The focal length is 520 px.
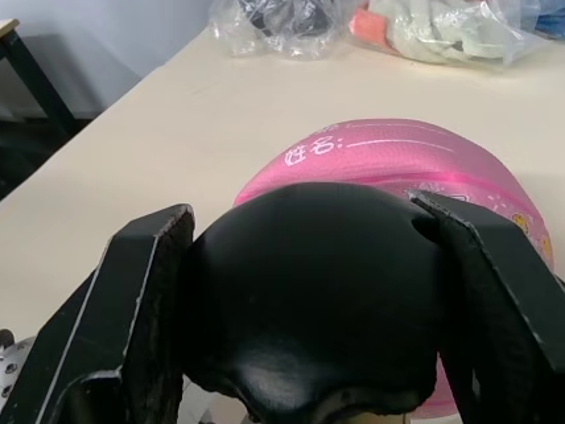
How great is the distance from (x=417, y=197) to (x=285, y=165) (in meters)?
0.190

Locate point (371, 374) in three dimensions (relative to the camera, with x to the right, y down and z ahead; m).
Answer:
(0.011, 0.020, 0.066)

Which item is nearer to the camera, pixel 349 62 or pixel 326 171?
pixel 326 171

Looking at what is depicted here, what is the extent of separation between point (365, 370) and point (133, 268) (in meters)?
0.033

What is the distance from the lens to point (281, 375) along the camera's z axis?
67 millimetres

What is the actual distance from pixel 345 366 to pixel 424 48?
0.547 meters

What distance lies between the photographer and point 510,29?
50.3cm

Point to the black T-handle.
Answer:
(309, 293)

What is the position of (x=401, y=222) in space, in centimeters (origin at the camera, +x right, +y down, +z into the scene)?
(1.8, 0.2, 8.2)

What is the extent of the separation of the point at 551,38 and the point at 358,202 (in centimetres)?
55.0

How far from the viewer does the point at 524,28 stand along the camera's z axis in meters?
0.509

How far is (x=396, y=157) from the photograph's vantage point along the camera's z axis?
0.255m

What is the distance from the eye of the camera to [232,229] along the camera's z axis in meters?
0.083

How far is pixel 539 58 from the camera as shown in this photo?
52.2 centimetres

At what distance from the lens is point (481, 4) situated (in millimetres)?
526

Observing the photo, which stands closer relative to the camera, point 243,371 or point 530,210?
point 243,371

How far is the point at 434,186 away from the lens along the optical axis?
9.73 inches

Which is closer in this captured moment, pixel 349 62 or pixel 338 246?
pixel 338 246
